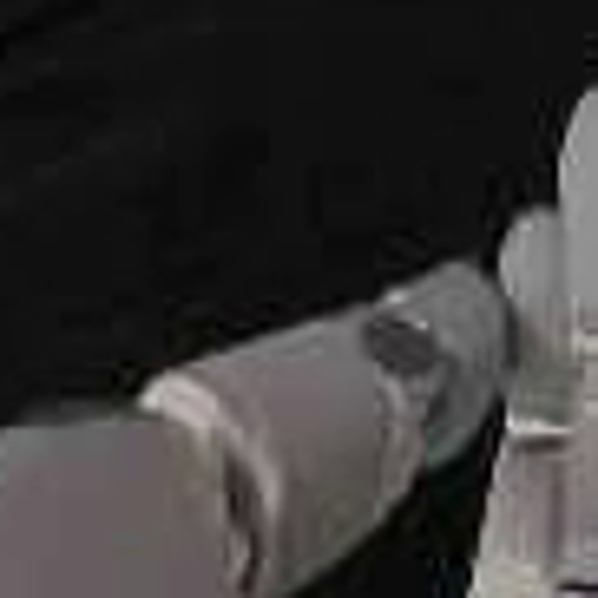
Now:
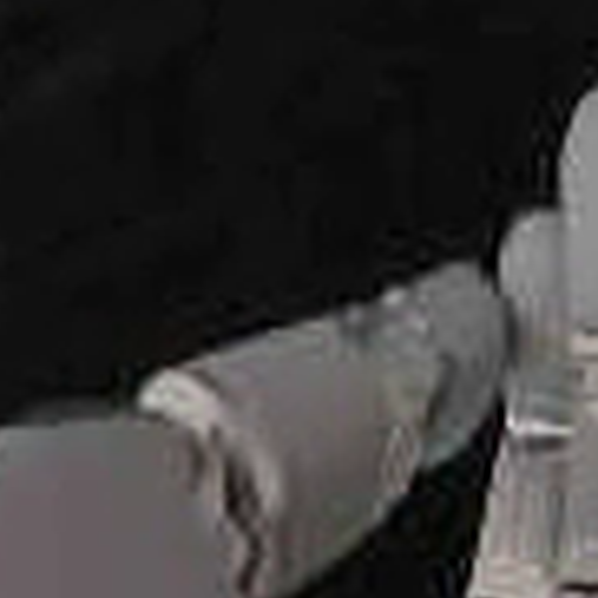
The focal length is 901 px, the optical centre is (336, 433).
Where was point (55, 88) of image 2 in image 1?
[102, 154]
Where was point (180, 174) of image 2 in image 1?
[222, 255]
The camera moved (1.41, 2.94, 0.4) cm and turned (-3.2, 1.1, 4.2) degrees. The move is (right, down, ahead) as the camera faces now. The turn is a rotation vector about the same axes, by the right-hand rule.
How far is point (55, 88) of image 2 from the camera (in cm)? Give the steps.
In image 1: (102, 154)
Lens distortion: too large to triangulate
Depth ≈ 117.6 cm
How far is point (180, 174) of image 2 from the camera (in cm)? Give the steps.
In image 1: (222, 255)
Lens distortion: too large to triangulate
Depth ≈ 105.2 cm
